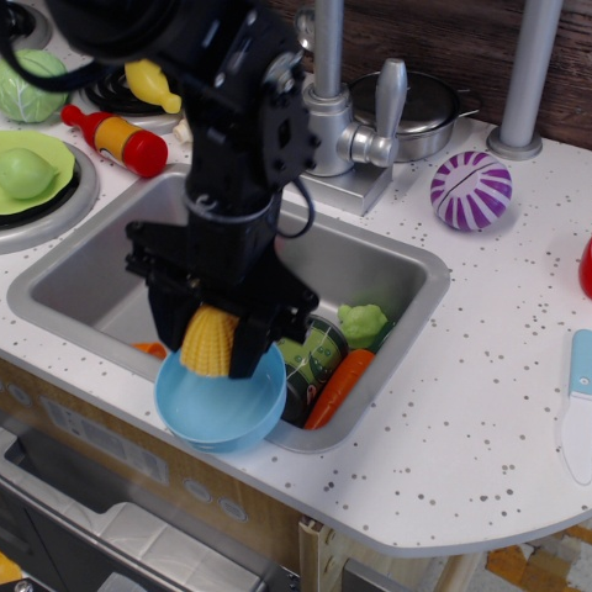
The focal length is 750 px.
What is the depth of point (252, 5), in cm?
23.7
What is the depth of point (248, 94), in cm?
25.5
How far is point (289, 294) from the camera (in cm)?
35.3
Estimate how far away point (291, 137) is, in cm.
29.9
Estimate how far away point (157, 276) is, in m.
0.37
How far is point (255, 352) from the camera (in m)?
0.37
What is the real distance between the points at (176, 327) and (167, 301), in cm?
3.1
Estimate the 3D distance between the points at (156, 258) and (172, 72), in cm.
15.4
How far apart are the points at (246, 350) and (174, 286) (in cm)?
4.7
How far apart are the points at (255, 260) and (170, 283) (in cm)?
4.5
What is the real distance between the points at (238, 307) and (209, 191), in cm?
7.2
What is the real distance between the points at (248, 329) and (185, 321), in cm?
6.1
